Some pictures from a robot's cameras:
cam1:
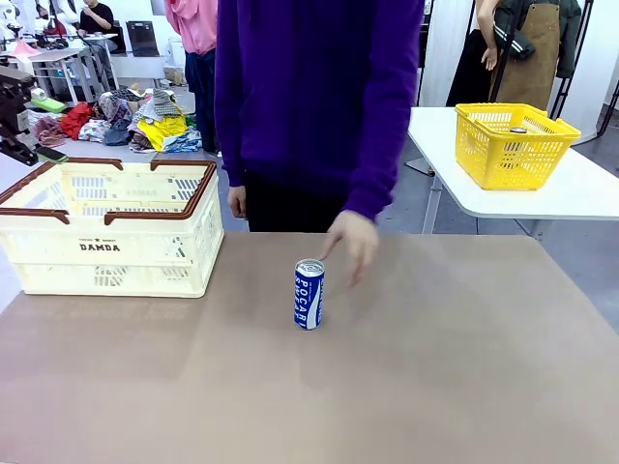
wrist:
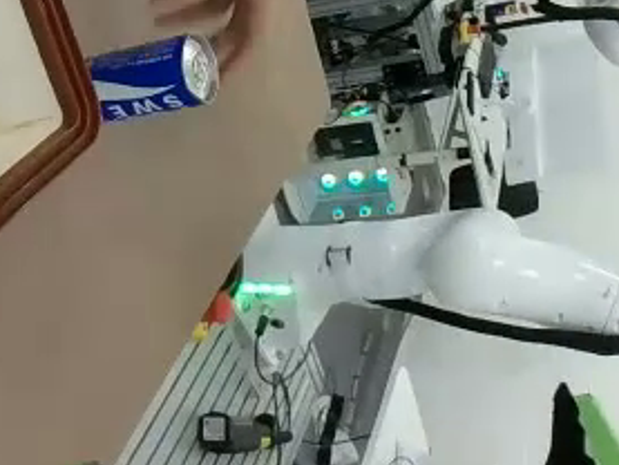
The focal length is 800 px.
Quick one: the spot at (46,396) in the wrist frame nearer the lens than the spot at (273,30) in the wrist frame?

yep

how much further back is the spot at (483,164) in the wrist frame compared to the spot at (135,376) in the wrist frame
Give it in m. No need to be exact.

about 2.27 m

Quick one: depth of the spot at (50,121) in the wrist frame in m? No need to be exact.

about 0.32 m

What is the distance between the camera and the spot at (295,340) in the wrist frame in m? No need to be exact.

about 1.20 m

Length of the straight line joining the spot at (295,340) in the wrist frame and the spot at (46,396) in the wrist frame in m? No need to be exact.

about 0.64 m

